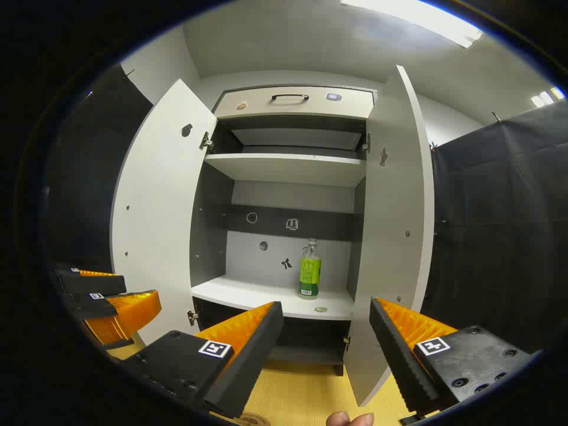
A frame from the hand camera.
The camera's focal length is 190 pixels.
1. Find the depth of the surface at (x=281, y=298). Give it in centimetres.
55.9 cm from the camera.
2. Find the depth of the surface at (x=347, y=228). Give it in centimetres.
73.6 cm from the camera.
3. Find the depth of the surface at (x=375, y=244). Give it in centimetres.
33.8 cm from the camera.
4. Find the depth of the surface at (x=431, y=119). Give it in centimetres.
163.7 cm from the camera.
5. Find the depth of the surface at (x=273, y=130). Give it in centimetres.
62.0 cm from the camera.
